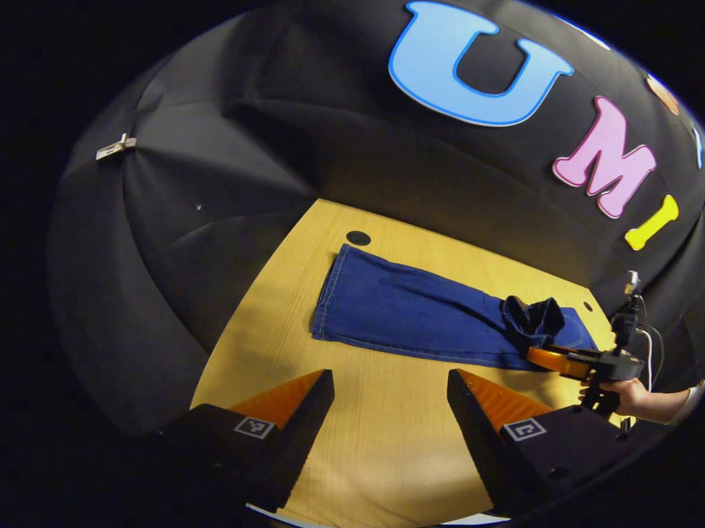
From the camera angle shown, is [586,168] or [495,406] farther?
[586,168]

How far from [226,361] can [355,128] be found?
48.1cm

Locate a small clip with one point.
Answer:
[115,147]

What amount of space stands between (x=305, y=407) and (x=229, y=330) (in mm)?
253

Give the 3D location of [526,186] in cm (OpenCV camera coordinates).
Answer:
(35.2, -19.1, 37.2)

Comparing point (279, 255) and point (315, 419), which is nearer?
point (315, 419)

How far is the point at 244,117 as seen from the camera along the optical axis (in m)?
0.368

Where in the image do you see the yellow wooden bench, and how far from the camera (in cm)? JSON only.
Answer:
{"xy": [380, 440], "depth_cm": 21.9}

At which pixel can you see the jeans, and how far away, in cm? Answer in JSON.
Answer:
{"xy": [424, 319], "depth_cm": 37.6}

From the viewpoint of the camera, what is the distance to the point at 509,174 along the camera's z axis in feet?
1.207

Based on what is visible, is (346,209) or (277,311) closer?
(277,311)

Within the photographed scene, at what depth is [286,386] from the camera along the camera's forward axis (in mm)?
119

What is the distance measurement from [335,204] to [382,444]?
58.1 cm

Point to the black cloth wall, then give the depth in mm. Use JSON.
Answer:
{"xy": [233, 183], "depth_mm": 476}

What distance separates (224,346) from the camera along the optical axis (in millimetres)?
278

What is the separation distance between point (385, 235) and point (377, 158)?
0.201m

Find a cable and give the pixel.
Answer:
[648, 345]

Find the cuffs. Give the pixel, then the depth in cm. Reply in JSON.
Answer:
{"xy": [330, 301], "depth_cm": 37.0}

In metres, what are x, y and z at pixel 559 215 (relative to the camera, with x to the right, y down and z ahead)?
(0.481, -0.138, 0.393)

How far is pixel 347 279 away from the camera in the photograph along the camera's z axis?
1.341ft

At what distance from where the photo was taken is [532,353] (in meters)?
0.286

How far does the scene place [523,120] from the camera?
257mm

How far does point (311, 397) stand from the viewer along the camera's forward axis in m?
0.108
